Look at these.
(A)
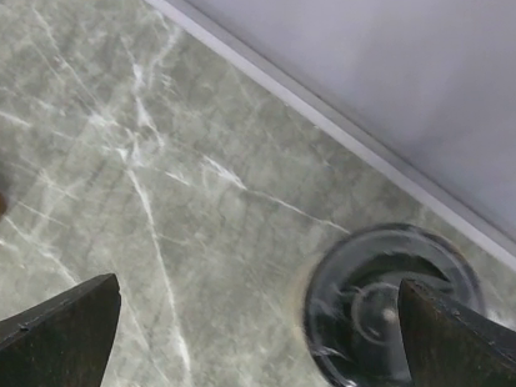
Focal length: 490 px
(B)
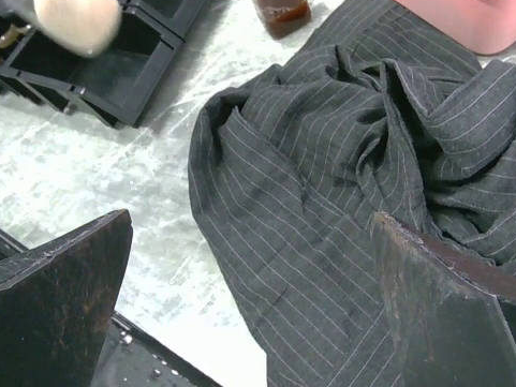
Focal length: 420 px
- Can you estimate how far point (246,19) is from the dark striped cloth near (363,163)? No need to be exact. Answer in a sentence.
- distance from the dark striped cloth near (363,163) to point (246,19) is roughly 11 inches
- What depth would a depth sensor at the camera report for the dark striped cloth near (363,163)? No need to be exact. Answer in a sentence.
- The depth at the dark striped cloth near (363,163) is 13 inches.
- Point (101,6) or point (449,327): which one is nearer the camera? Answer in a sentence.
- In the depth comparison of point (101,6) and point (449,327), the closer one is point (449,327).
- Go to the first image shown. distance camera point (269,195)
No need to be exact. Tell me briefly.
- The picture puts point (269,195) at a depth of 12 inches.
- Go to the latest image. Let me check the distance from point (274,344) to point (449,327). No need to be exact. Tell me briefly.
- Going straight from point (274,344) to point (449,327) covers 10 inches.
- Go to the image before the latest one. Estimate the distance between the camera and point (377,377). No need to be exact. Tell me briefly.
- Looking through the camera, point (377,377) is about 6 inches away.
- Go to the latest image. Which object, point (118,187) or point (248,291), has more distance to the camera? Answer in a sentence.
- Comparing point (118,187) with point (248,291), the object at greater depth is point (118,187).
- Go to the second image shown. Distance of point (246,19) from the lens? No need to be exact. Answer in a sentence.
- From where the picture was taken, point (246,19) is about 20 inches away.
